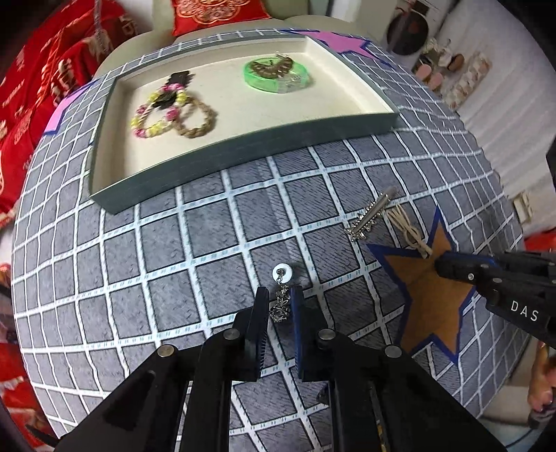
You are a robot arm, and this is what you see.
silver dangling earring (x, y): (x=282, y=298)
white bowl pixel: white bowl not found
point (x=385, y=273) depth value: 6.0 inches
